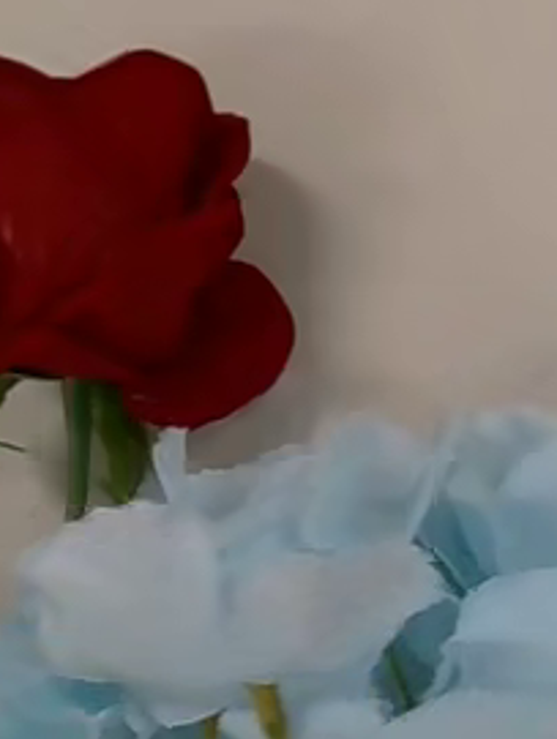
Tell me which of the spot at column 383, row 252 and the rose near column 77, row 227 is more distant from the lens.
spot at column 383, row 252
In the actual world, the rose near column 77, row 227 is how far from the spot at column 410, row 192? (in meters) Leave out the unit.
0.075
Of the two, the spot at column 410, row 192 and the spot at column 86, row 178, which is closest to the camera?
spot at column 86, row 178
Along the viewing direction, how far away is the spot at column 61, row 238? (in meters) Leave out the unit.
0.208
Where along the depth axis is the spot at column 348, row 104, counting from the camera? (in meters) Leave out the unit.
0.252
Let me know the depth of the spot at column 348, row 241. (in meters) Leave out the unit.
0.244
